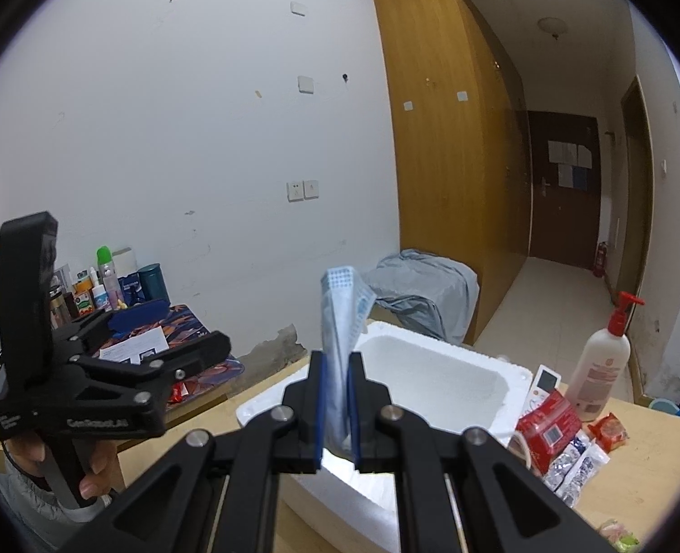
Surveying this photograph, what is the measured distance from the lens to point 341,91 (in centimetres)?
123.7

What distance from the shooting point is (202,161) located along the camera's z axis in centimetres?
86.4

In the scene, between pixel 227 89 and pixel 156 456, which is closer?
pixel 156 456

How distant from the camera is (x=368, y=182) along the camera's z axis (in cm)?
151.1

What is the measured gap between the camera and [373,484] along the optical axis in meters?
0.238

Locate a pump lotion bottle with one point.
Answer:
(601,365)

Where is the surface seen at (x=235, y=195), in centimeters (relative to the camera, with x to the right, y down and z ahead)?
(-40.3, -31.8, 98.8)

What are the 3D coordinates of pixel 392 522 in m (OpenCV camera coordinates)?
(0.027, 0.123, 0.096)

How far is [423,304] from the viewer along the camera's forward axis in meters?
1.259

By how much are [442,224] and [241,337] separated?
127.6 centimetres

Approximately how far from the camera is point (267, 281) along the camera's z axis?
116.8 centimetres

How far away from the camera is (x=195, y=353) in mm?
126

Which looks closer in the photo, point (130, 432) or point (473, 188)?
point (130, 432)

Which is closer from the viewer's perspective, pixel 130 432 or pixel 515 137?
pixel 130 432

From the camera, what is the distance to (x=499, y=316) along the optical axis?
194.5cm

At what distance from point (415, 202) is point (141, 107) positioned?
1549mm

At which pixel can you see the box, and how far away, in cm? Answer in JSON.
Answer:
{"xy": [425, 369], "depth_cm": 24.6}

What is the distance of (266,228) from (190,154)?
442 millimetres

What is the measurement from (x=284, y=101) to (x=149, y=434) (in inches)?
50.56
